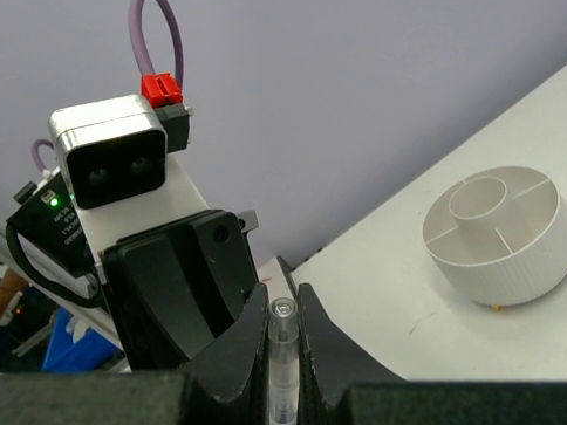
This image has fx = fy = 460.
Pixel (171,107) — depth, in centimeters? around 20.9 cm
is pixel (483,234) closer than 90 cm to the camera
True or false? true
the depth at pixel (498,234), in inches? around 18.4 in
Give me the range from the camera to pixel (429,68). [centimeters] around 75.9 cm
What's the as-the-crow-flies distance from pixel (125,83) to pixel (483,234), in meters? around 0.521 m
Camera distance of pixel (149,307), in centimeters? around 18.5 cm
